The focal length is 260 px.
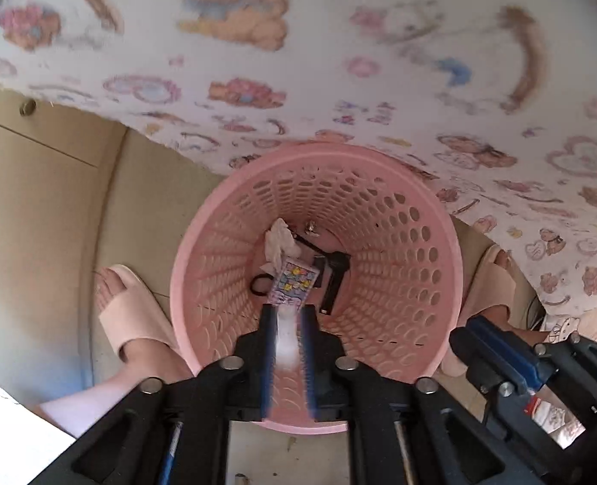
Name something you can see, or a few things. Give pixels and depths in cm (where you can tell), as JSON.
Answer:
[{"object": "pink perforated plastic basket", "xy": [436, 232], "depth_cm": 21.1}, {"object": "white crumpled scrap", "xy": [286, 339]}]

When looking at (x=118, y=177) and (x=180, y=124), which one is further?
(x=118, y=177)

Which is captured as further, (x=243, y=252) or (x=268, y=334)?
(x=243, y=252)

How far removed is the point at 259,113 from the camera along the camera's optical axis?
114 millimetres

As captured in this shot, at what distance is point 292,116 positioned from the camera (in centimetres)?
11.3

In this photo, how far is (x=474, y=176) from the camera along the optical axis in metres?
0.131

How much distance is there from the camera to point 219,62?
0.063 m

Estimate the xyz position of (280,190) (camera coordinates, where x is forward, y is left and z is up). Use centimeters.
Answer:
(24.5, 1.7, 4.9)

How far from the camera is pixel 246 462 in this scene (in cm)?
40.4

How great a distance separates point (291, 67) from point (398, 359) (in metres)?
0.260

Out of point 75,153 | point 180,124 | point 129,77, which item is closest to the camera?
point 129,77

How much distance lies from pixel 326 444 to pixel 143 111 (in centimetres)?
58.4

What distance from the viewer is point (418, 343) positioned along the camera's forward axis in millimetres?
227

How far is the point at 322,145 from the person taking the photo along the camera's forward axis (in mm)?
182

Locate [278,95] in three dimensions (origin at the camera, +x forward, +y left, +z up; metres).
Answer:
(0.088, 0.007, 0.055)

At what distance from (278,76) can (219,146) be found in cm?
14.3

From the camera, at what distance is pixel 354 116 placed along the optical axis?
0.097m

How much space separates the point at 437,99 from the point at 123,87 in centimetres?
11.7
